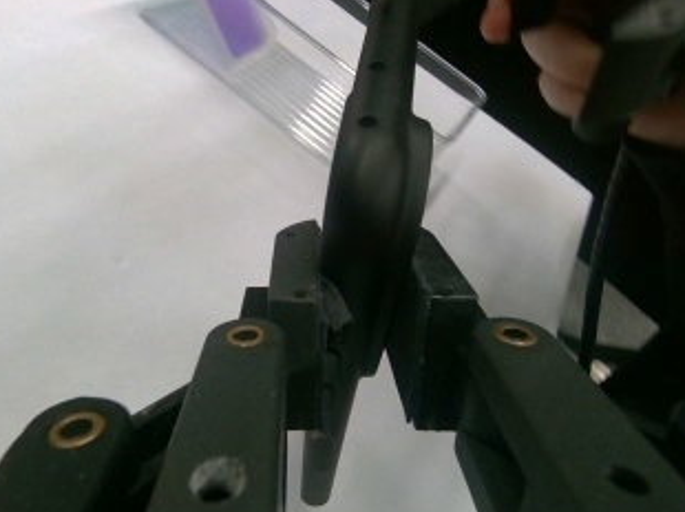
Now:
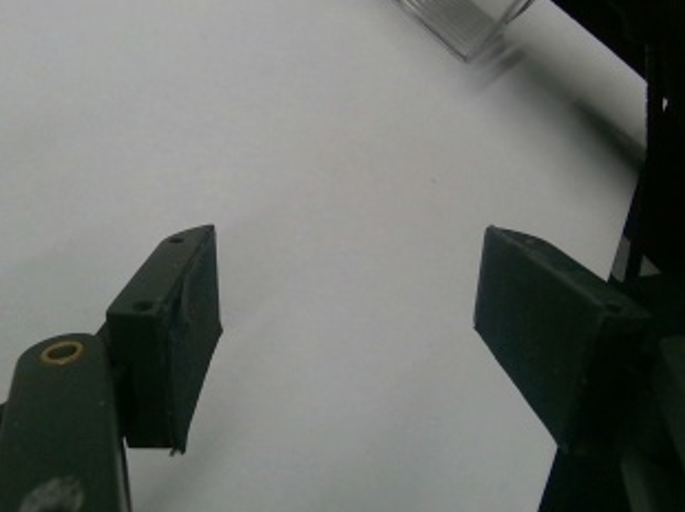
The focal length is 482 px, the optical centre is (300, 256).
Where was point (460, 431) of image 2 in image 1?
out of view
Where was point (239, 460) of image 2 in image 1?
out of view
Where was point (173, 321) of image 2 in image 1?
on the gripper
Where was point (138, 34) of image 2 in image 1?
[49, 279]
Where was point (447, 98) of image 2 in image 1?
hidden
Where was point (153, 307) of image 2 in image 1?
on the gripper
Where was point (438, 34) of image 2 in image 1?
hidden
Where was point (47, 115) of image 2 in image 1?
out of view
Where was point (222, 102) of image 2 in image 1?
[135, 339]
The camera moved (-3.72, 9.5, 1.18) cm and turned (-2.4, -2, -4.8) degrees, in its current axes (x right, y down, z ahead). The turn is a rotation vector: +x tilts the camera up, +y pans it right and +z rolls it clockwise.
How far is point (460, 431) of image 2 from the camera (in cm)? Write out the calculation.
Same point in image 1: out of view, so can't triangulate
Estimated depth: about 18.6 cm
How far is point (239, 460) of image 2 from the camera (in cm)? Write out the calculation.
Same point in image 1: out of view, so can't triangulate
Estimated depth: about 14.8 cm
